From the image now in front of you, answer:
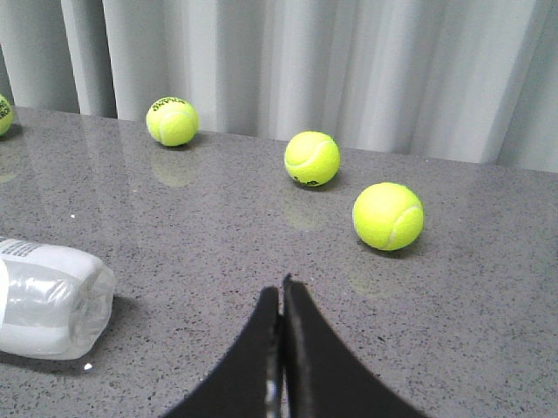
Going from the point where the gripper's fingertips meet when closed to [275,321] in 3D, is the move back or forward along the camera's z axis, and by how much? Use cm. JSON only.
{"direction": "back", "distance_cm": 2.5}

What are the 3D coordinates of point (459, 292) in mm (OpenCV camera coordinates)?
(162, 82, 382)

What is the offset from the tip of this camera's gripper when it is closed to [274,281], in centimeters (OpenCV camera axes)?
(-0.5, 4.1, 26.1)

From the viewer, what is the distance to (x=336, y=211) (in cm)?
48.5

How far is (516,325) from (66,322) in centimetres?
33.7

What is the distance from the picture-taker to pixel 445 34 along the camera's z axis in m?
0.580

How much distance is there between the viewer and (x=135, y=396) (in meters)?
0.278

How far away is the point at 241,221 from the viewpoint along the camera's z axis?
1.496 ft

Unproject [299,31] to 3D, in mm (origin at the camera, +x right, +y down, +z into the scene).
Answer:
(31, -222, 573)

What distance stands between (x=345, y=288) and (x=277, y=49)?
1.222 ft

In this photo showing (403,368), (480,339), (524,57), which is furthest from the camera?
(524,57)

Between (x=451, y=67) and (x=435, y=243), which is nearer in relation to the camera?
(x=435, y=243)

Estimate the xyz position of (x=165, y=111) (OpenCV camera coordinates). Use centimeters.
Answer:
(-14.6, -11.4, 56.6)

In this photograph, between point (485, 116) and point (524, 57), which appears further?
point (485, 116)

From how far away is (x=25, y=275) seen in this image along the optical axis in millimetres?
268

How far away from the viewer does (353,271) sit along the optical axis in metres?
0.397

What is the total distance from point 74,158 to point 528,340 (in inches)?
20.87

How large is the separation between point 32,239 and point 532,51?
62.8 centimetres

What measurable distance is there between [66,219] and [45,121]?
28.7 cm

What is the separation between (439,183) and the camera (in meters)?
0.560

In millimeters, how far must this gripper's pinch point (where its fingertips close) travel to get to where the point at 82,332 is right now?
221

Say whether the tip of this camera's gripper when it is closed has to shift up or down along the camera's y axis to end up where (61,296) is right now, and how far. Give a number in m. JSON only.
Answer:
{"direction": "down", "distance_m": 0.028}

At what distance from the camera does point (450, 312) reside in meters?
0.360

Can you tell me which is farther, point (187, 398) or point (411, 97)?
point (411, 97)

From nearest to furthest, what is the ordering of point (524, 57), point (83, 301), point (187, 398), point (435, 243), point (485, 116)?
point (187, 398)
point (83, 301)
point (435, 243)
point (524, 57)
point (485, 116)

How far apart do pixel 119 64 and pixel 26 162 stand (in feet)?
0.658

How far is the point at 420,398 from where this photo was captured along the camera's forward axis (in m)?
0.290
